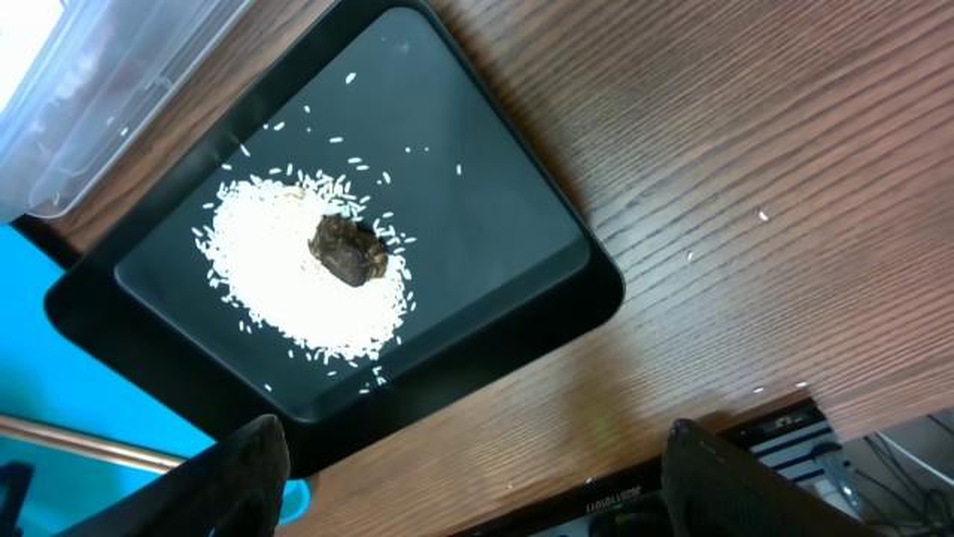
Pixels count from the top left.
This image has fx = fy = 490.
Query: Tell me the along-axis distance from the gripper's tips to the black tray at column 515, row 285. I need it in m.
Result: 0.184
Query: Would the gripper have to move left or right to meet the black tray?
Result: right
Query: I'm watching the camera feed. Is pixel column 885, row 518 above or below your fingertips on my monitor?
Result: below
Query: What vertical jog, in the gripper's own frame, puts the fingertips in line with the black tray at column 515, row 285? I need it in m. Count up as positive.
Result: -0.058
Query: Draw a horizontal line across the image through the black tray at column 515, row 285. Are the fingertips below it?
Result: yes
